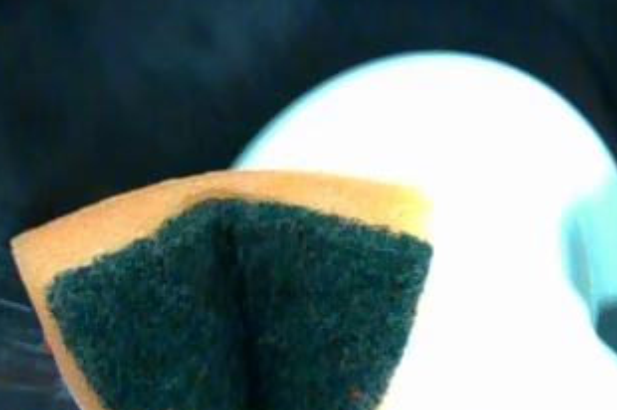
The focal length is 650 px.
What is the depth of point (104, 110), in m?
0.186
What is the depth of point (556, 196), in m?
0.263
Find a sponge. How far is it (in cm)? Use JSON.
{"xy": [227, 285], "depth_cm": 8.5}
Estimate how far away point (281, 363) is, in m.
0.085
